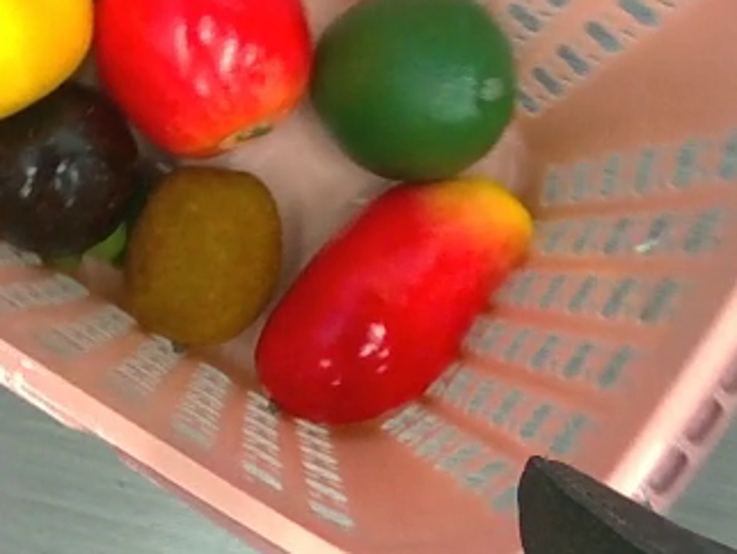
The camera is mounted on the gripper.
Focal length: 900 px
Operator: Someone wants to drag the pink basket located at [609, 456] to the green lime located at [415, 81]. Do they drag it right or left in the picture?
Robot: left
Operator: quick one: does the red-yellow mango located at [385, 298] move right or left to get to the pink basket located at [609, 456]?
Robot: right
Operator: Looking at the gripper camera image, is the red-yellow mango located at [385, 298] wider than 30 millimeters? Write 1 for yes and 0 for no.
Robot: 1
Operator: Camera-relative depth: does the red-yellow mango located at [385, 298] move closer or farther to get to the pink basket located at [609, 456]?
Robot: closer
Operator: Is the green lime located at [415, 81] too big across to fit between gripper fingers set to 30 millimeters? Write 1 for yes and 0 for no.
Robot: 1
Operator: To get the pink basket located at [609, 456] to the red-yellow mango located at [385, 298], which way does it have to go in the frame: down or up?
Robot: up
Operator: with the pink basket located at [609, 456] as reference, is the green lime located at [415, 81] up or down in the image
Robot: up
